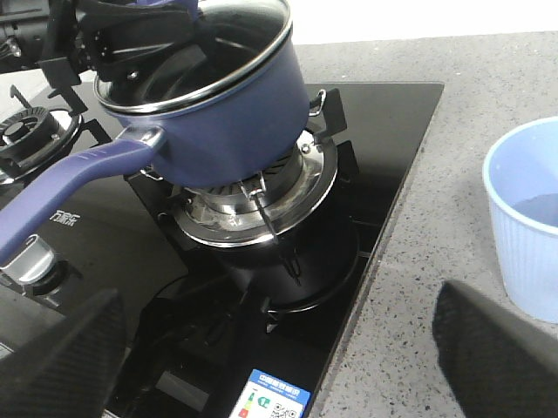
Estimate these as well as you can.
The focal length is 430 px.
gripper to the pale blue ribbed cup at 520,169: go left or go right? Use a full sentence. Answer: The lateral correction needed for the pale blue ribbed cup at 520,169 is to the right.
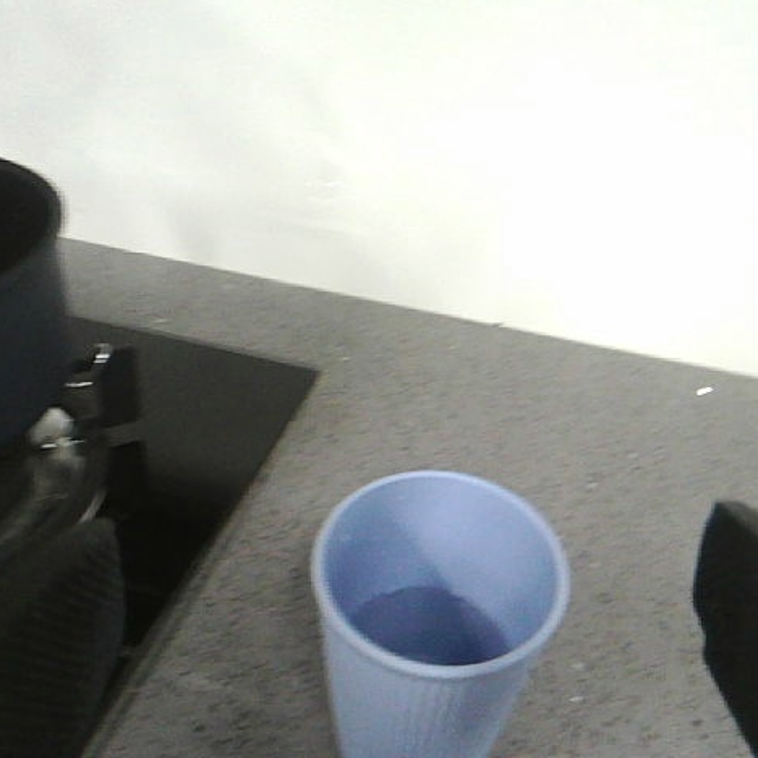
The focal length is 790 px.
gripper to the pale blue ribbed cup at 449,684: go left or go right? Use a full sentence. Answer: The lateral correction needed for the pale blue ribbed cup at 449,684 is to the right.
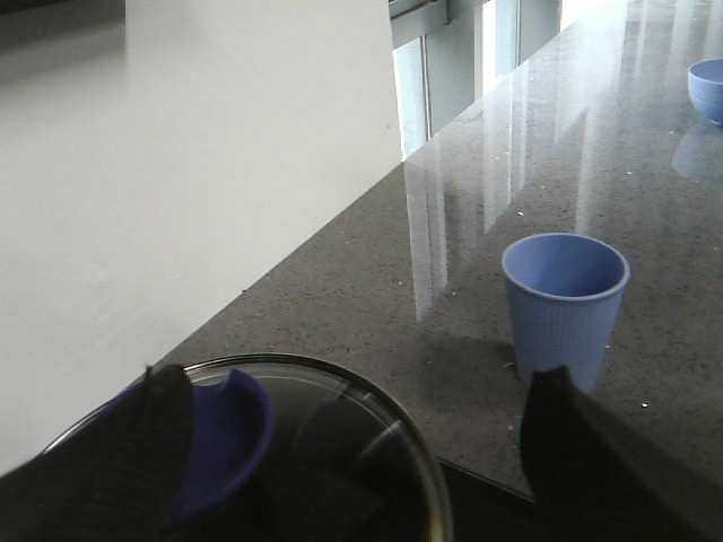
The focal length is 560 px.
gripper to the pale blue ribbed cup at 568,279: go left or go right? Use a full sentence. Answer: The lateral correction needed for the pale blue ribbed cup at 568,279 is to the right.
